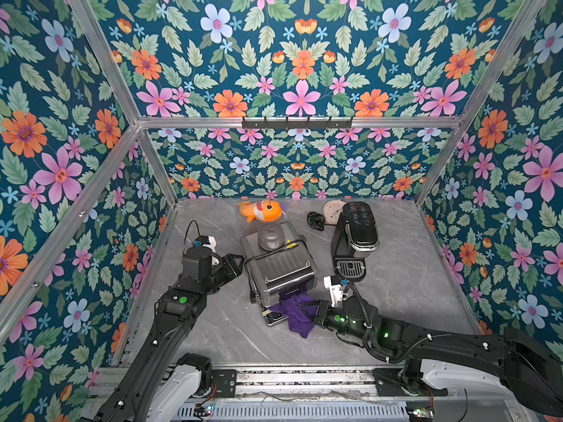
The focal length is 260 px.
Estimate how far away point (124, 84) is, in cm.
85.2
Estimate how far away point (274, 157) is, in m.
1.091
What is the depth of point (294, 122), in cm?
93.8
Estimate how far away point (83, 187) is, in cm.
72.0
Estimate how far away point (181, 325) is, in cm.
50.2
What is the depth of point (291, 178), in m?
1.176
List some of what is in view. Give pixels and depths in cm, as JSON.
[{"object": "black capsule coffee machine", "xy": [355, 233], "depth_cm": 82.0}, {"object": "black hook rail", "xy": [265, 125], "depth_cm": 93.5}, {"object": "grey water tank lid", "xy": [271, 235], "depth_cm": 70.5}, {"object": "orange plush fish toy", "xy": [267, 210], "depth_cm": 106.7}, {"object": "round beige coaster", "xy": [332, 209], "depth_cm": 115.4}, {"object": "espresso machine black cord", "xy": [305, 246], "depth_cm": 76.0}]
